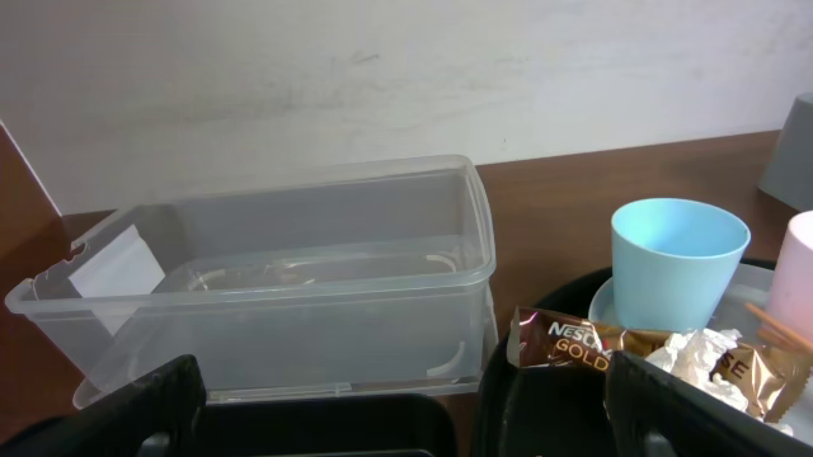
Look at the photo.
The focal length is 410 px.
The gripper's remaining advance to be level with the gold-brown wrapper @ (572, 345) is 126 millimetres.
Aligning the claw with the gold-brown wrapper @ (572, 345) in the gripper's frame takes 102 millimetres to the right and 104 millimetres down.
